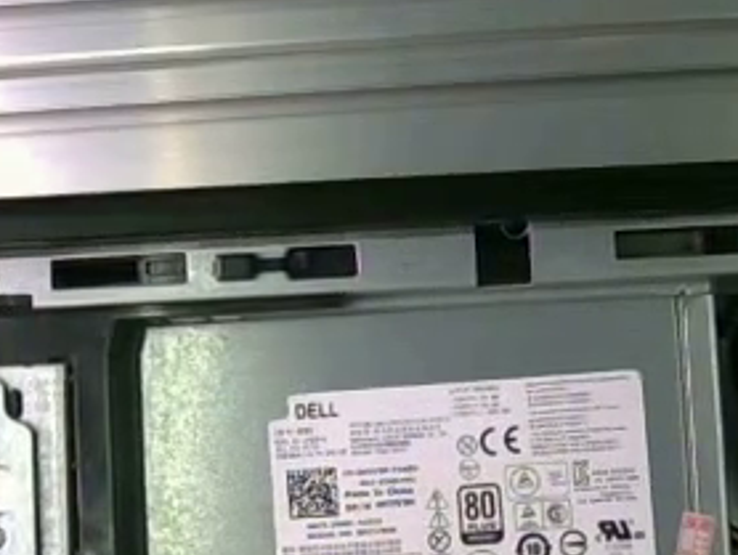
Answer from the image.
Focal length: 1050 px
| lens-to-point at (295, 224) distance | 210 millimetres |
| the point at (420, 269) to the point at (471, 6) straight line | 206 millimetres |
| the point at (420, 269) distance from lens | 208 millimetres |
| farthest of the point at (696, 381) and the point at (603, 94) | the point at (603, 94) |
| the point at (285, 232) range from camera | 210 millimetres |
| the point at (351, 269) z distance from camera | 209 millimetres |
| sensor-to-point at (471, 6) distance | 388 millimetres |
